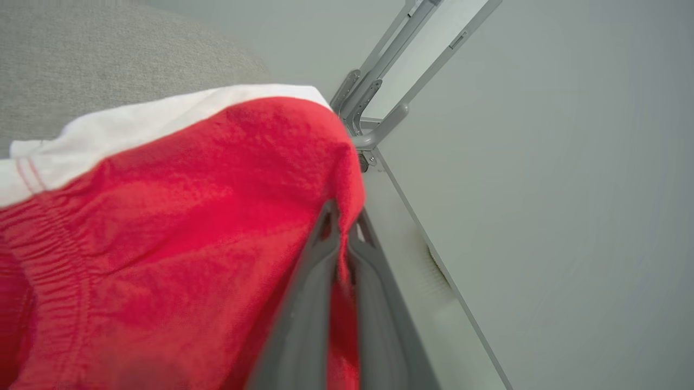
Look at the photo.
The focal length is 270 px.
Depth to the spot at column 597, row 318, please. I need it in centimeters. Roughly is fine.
Roughly 40 cm.
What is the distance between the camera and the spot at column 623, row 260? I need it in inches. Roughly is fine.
Roughly 15 in.
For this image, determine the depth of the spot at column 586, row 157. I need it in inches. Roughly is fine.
Roughly 17 in.
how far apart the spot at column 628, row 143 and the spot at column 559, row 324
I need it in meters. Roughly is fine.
Roughly 0.32 m.
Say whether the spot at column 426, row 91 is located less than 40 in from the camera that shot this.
Yes.
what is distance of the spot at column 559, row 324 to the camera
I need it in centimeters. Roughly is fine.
Roughly 44 cm.
